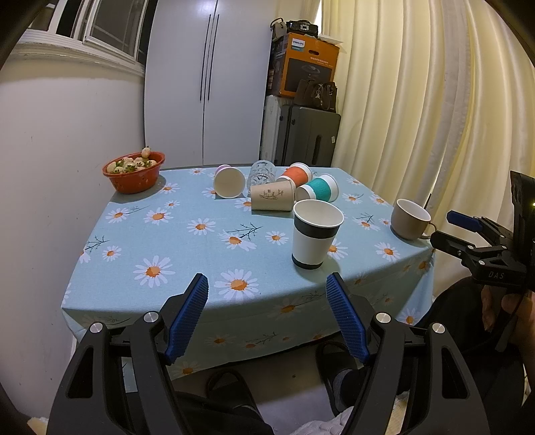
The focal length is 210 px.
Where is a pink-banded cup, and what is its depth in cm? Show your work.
Location: (229, 181)
Endpoints: (213, 177), (244, 188)
Apparent span = √((244 - 213)² + (188 - 177)²) = 33 px
Physical span ≈ 7.9 cm
Distance = focal length × physical span / apparent span = 210 × 7.9 / 33 = 50.3 cm
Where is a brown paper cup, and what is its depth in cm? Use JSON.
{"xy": [273, 197], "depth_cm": 42.2}
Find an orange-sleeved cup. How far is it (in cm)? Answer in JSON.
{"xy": [296, 174], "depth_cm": 51.1}
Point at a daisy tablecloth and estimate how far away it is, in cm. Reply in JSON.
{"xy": [167, 241], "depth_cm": 33.4}
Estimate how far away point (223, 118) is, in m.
1.547
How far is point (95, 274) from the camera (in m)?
0.238
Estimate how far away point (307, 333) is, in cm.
39.5
